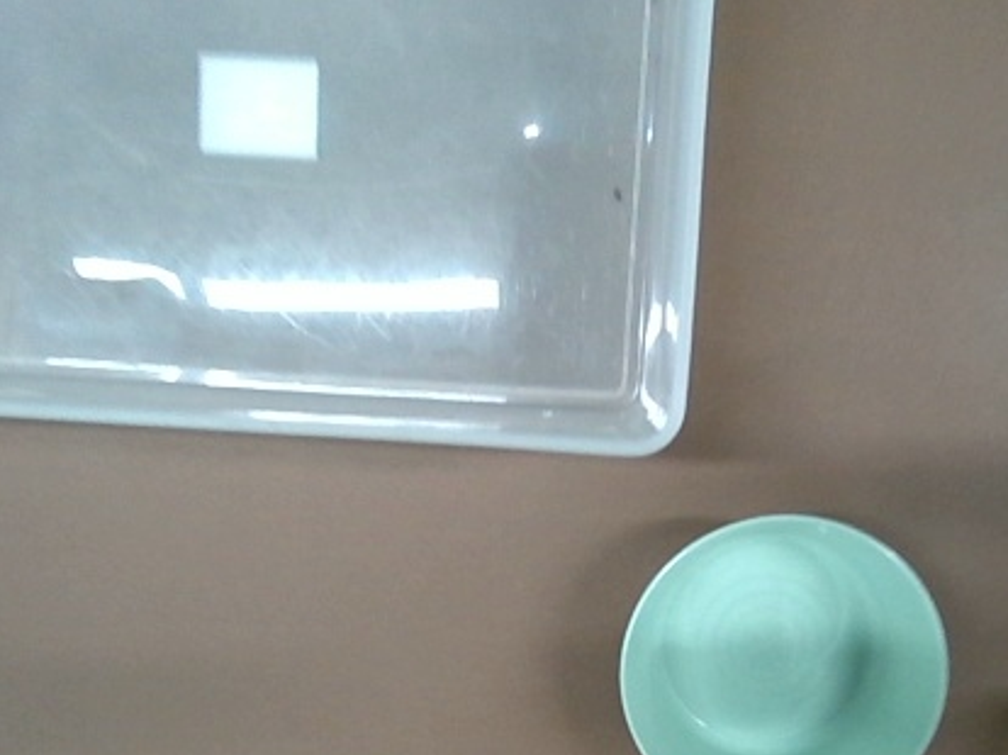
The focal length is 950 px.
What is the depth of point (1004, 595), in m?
0.388
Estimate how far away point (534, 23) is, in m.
0.357
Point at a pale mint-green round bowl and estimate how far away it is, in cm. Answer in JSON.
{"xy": [785, 661], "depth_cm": 39.0}
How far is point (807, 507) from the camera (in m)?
0.384
